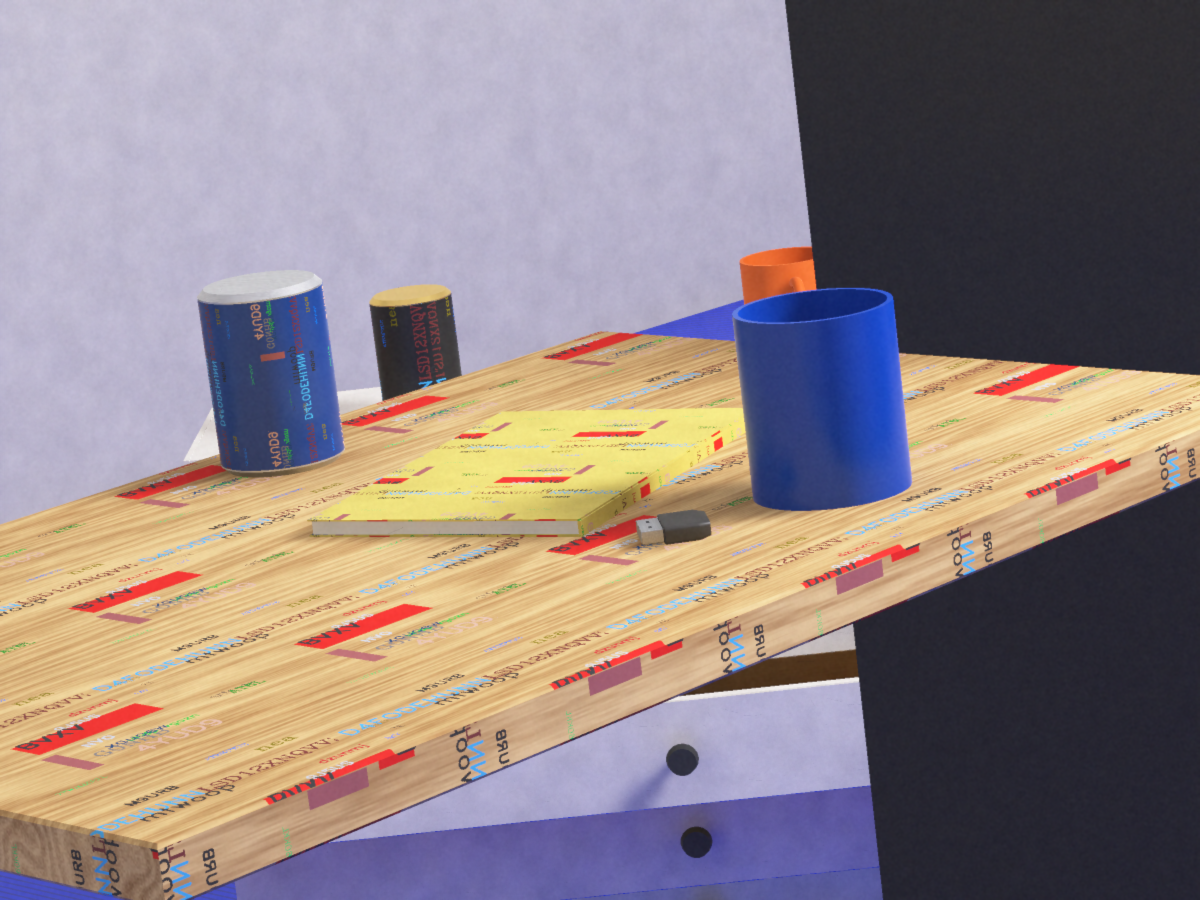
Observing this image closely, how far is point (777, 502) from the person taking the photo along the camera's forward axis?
2.217 m

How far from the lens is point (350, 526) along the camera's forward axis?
89.48 inches

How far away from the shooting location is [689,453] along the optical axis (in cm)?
233.5

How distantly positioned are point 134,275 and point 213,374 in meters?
3.521

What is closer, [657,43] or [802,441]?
[802,441]

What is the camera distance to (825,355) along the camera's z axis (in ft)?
7.172

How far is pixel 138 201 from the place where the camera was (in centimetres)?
592.2

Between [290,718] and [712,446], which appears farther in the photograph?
[712,446]

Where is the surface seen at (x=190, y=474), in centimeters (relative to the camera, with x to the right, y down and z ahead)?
(-24.3, 1.5, 247.2)

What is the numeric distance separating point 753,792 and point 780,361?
1385 millimetres

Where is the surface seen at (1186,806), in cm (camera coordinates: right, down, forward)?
(39.4, 23.9, 279.6)

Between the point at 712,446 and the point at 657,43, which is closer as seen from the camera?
the point at 712,446

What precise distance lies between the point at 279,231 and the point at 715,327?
0.817m

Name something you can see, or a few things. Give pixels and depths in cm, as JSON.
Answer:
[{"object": "can", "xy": [271, 373], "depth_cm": 242.2}, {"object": "book", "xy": [534, 474], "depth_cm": 232.3}]

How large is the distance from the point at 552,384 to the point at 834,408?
436 millimetres

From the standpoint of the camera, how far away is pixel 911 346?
112.89 inches

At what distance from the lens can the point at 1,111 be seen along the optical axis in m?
5.749

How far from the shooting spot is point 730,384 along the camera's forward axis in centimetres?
253.8
